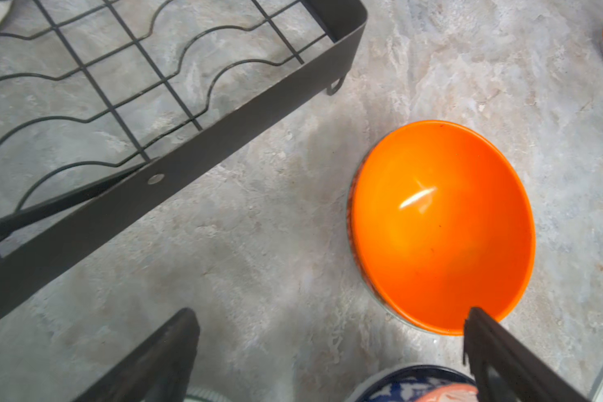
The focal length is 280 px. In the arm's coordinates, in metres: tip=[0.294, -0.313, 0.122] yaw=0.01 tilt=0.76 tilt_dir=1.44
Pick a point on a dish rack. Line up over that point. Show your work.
Dish rack: pixel (180, 24)
Going straight down, the gripper lands at: (308, 286)
Offset right in the picture ≈ -0.109 m
Offset up in the picture ≈ 0.191 m
Picture right, in the arm's axes = (cos(yaw), sin(yaw)) = (cos(0.01), sin(0.01)) = (1.000, 0.010)
Picture up, in the arm's axes = (-sin(yaw), cos(yaw)) = (-0.010, 1.000)
Move = offset right * picture right + offset up * picture up = -0.109 * (1.000, 0.010) + 0.191 * (-0.010, 1.000) = (-0.111, 0.190) m
Goal = tip + move = (0.294, -0.313) + (-0.111, 0.190) = (0.183, -0.123) m
Distance to move = sqrt((-0.111)^2 + 0.190^2) = 0.220 m
Lined up before moving (within 0.02 m)? 0.220 >= 0.02, so no
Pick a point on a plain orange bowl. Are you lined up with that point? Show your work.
Plain orange bowl: pixel (440, 218)
Going straight down, the gripper lands at: (308, 286)
Offset right in the picture ≈ 0.089 m
Offset up in the picture ≈ 0.042 m
Picture right, in the arm's axes = (cos(yaw), sin(yaw)) = (cos(0.01), sin(0.01)) = (1.000, 0.010)
Picture up, in the arm's axes = (-sin(yaw), cos(yaw)) = (-0.010, 1.000)
Move = offset right * picture right + offset up * picture up = 0.089 * (1.000, 0.010) + 0.042 * (-0.010, 1.000) = (0.089, 0.043) m
Goal = tip + move = (0.294, -0.313) + (0.089, 0.043) = (0.383, -0.270) m
Distance to move = sqrt(0.089^2 + 0.043^2) = 0.099 m
Lined up (within 0.02 m)? 0.099 >= 0.02, so no
